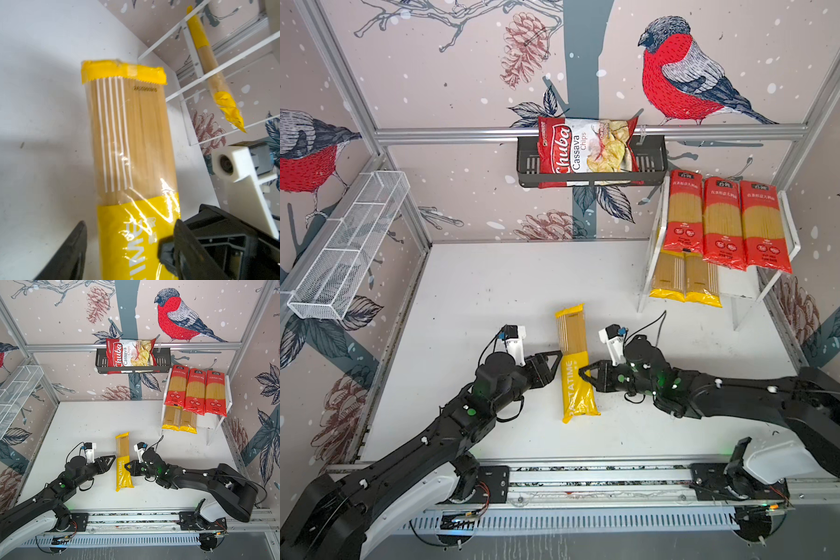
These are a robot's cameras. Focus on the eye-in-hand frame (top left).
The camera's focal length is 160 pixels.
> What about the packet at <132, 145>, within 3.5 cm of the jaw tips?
no
